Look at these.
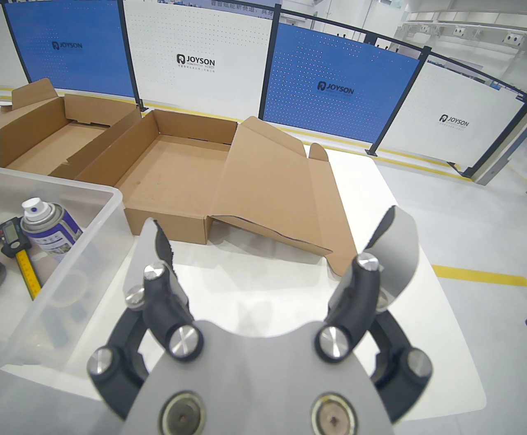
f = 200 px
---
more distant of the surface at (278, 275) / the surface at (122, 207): The surface at (278, 275)
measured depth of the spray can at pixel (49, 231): 19.5 centimeters
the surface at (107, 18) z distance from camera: 176.9 centimeters
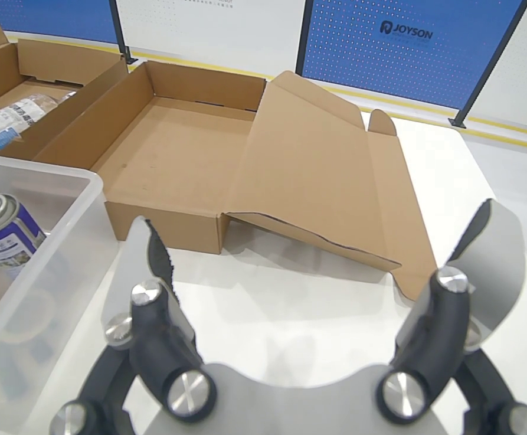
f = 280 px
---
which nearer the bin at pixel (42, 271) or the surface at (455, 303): The surface at (455, 303)
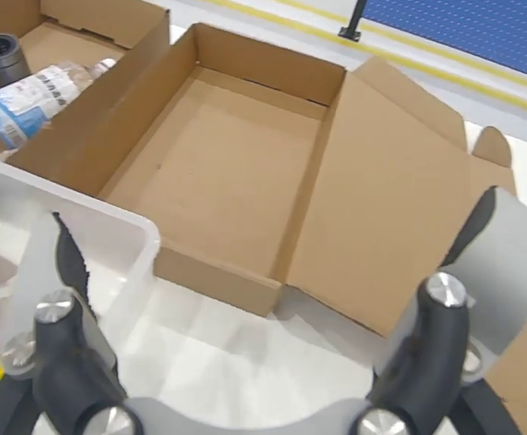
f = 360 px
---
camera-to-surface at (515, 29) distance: 199.8 centimeters
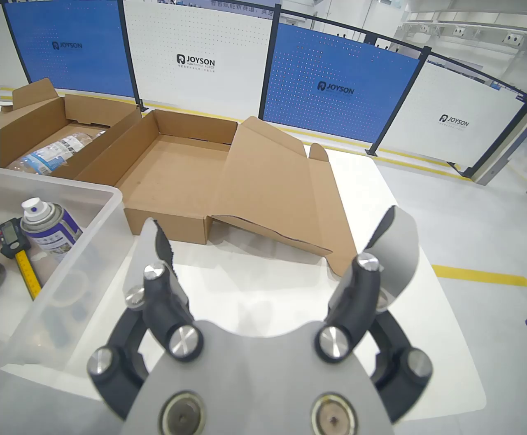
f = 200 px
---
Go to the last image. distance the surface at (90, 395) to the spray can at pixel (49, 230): 17.7 centimeters
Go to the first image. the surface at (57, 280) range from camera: 16.5 centimeters
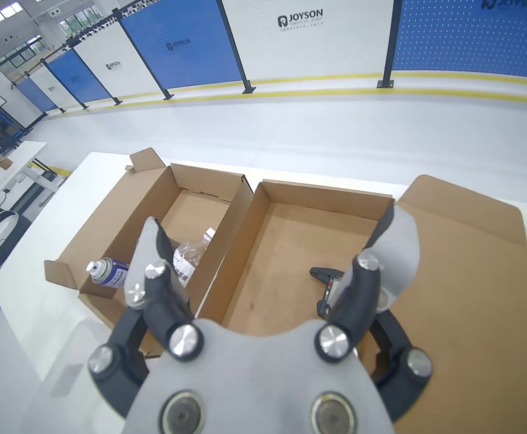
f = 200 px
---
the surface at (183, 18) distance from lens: 198.7 centimeters
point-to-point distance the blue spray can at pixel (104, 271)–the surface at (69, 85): 600.7 centimeters
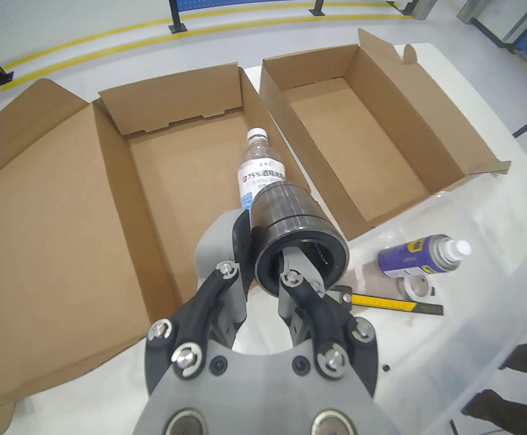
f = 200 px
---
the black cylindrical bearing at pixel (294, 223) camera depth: 10.7 centimeters
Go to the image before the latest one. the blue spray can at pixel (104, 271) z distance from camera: 30.9 centimeters
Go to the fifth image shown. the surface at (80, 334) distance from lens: 27.5 centimeters
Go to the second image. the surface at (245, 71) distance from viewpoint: 245.1 centimeters
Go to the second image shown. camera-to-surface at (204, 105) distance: 53.0 centimeters
